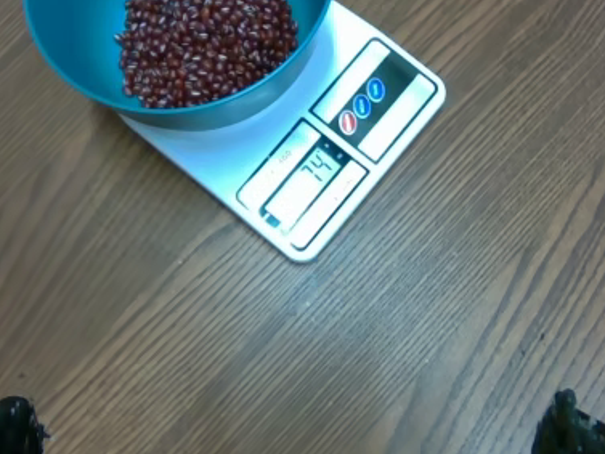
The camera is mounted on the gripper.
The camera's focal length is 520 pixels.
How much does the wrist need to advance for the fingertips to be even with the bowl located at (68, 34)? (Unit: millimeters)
It's 246 millimeters.
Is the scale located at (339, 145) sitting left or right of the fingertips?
The answer is right.
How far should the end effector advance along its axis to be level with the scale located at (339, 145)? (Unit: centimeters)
Approximately 25.3 centimeters.
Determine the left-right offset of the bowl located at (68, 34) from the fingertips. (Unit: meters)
About 0.129 meters to the left, I think.
